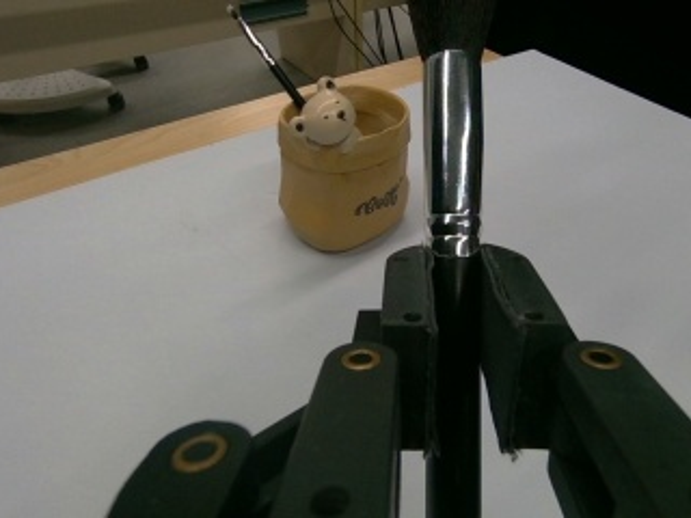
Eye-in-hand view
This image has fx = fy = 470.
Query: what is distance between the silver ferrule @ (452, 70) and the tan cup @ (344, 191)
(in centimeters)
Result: About 18.5cm
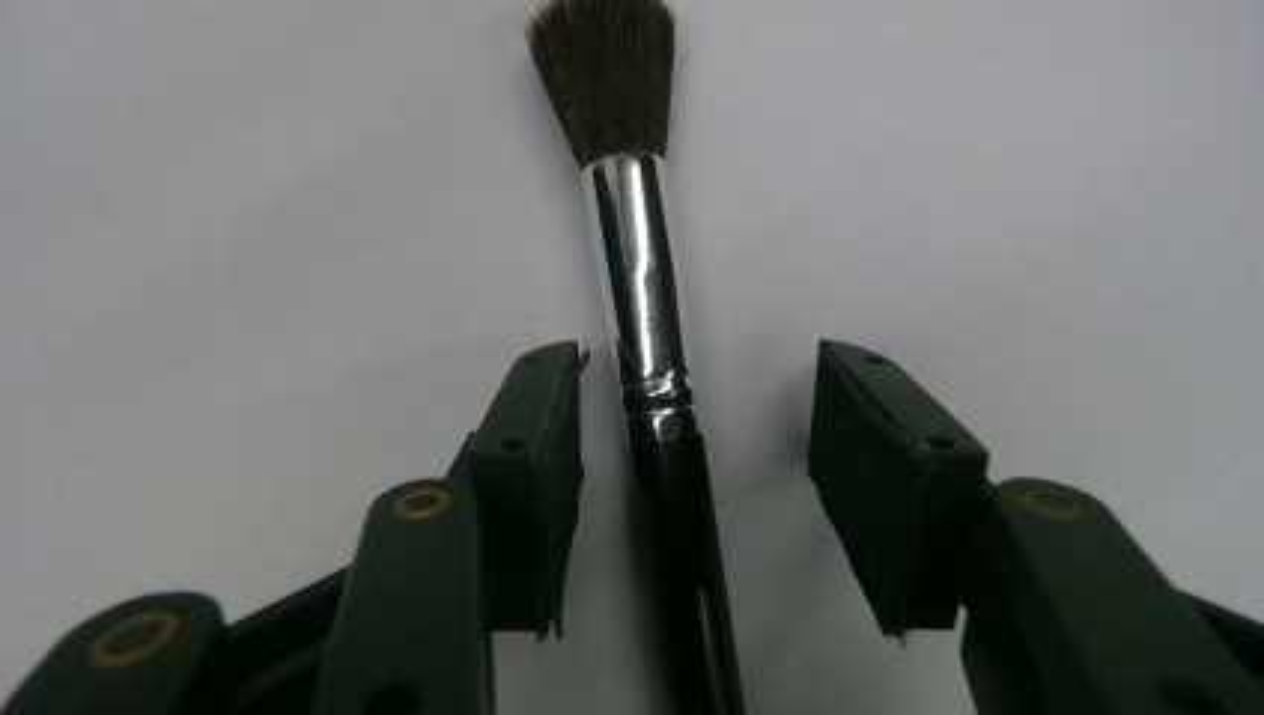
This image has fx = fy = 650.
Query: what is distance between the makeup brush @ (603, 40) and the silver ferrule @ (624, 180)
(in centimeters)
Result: About 2.4cm
